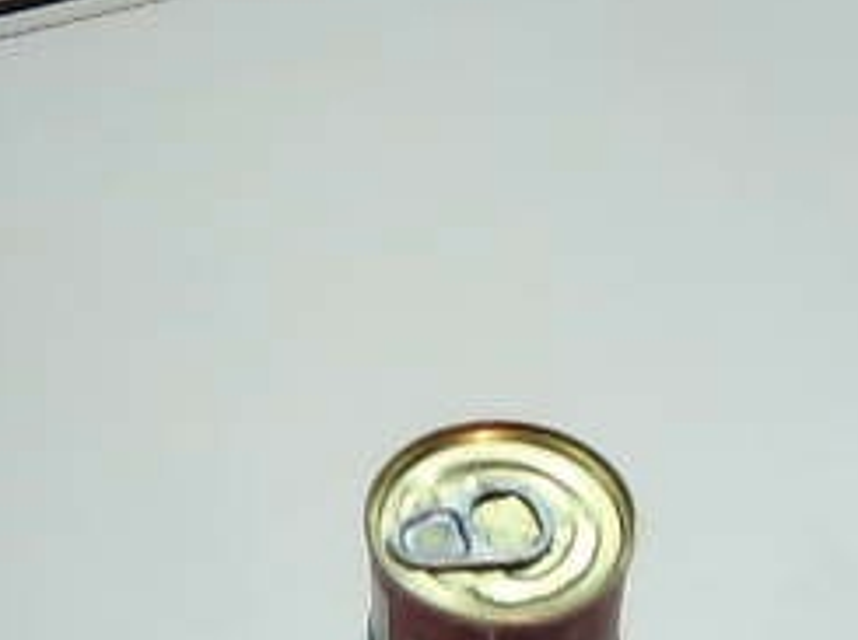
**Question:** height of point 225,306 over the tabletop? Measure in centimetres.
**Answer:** Its height is 0 centimeters.

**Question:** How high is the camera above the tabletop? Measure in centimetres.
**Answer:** The camera is at 30 centimeters.

